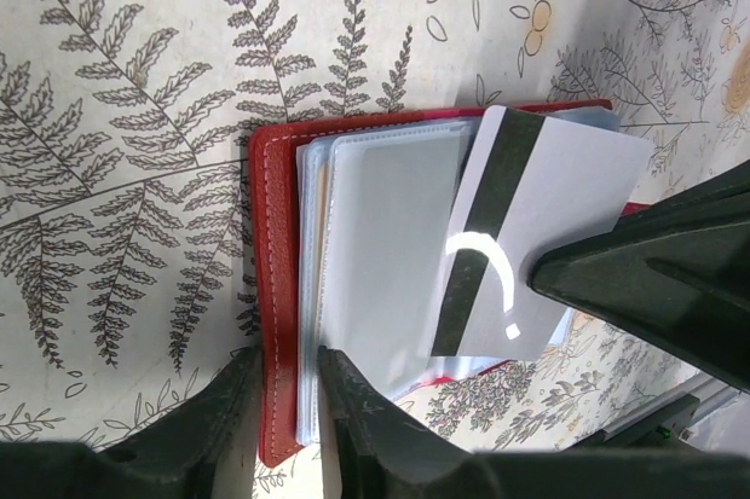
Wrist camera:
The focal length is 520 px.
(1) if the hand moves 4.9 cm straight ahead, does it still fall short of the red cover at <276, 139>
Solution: no
